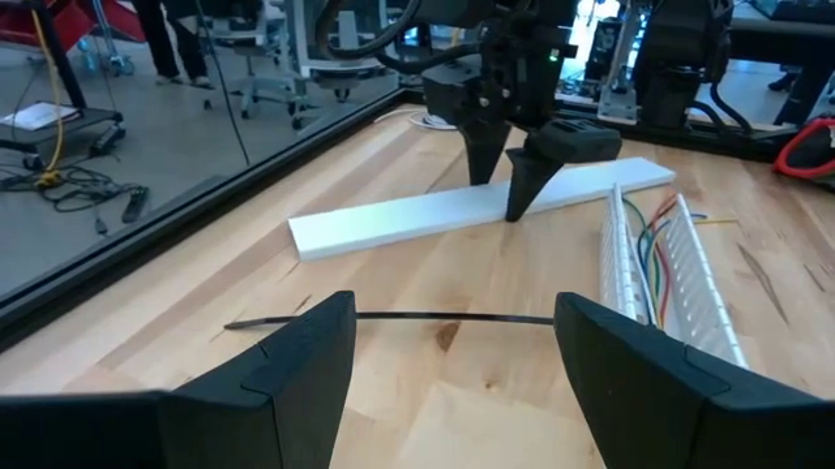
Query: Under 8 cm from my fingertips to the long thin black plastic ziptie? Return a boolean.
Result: false
